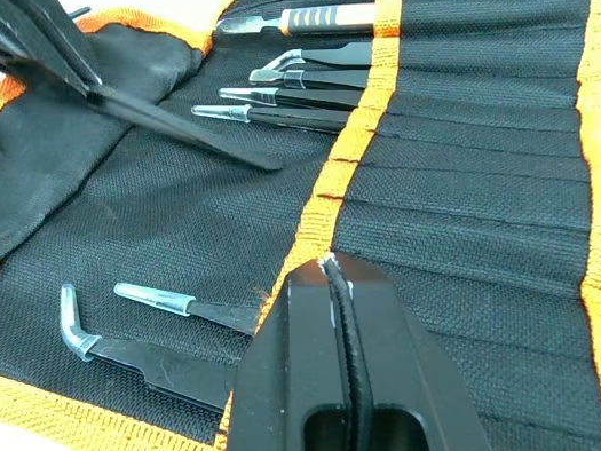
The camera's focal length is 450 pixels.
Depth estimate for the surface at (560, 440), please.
about 7.6 centimetres
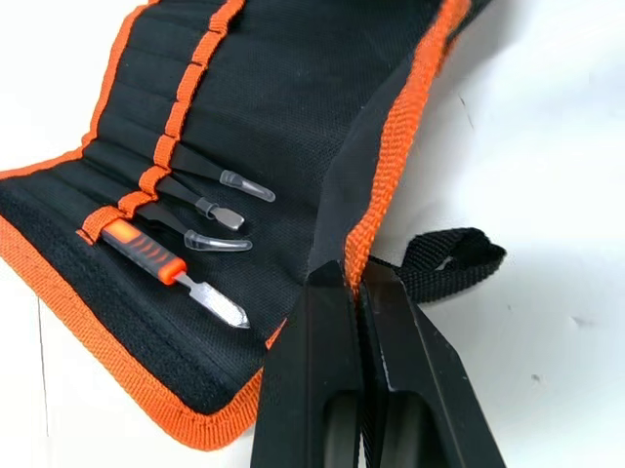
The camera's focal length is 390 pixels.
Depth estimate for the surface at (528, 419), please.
about 9.2 centimetres
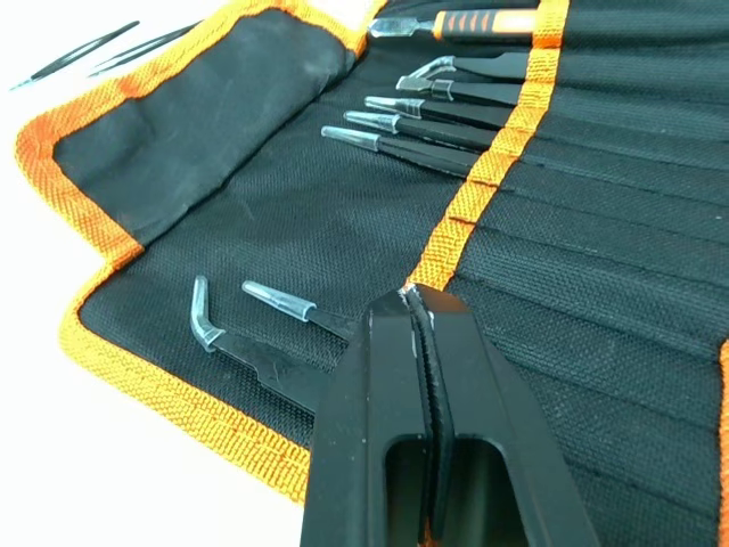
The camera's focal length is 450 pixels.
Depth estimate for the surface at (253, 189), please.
about 14.7 centimetres
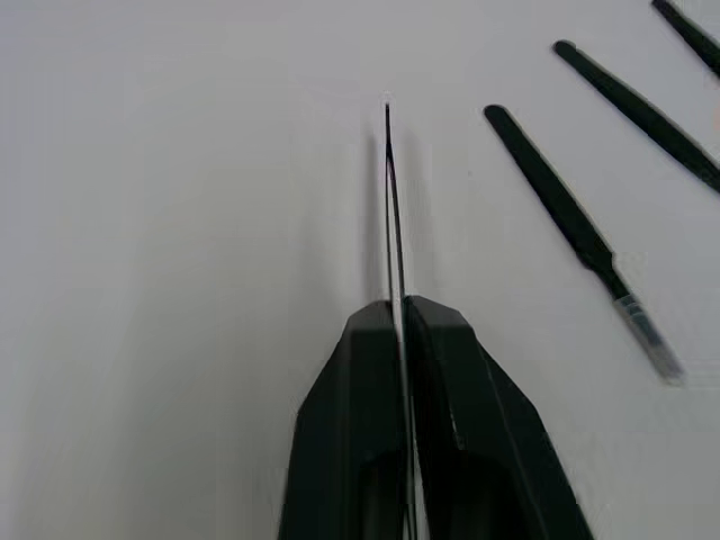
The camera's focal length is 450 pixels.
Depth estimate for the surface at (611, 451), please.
about 9.6 centimetres
